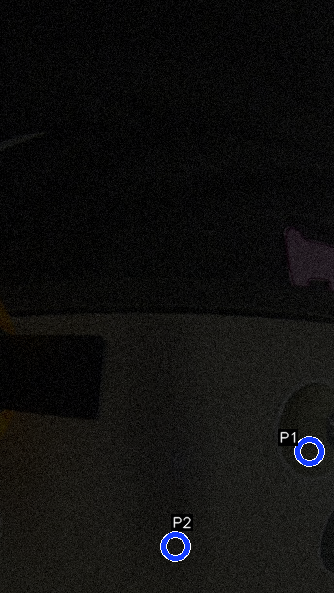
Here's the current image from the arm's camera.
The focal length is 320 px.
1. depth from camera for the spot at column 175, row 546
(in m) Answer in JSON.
{"estimate_m": 0.104}
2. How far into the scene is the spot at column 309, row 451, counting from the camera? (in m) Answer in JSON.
{"estimate_m": 0.121}
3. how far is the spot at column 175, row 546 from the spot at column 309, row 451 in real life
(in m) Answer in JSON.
{"estimate_m": 0.084}
